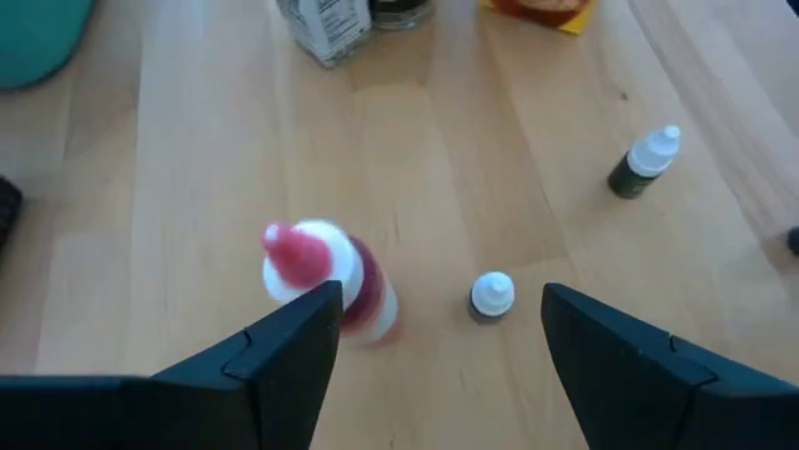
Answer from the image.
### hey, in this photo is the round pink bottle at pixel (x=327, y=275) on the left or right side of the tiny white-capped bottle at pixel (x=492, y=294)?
Left

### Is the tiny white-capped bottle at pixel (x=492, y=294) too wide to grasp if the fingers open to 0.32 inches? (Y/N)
Y

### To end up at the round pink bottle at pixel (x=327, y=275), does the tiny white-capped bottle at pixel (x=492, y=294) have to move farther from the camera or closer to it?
Closer

